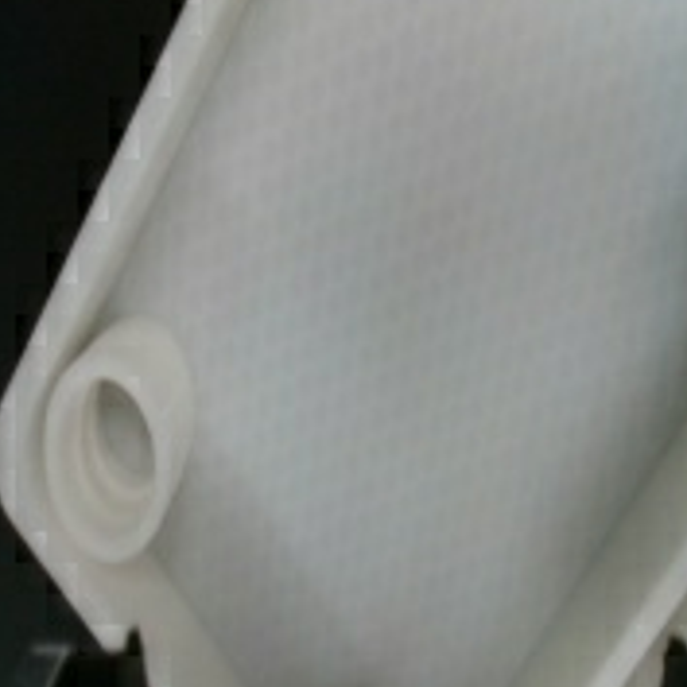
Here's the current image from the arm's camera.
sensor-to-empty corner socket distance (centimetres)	18.9
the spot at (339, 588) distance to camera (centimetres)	19.7
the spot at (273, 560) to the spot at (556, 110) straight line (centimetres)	11.5
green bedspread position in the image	not in frame
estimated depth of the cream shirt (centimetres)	cream shirt not found
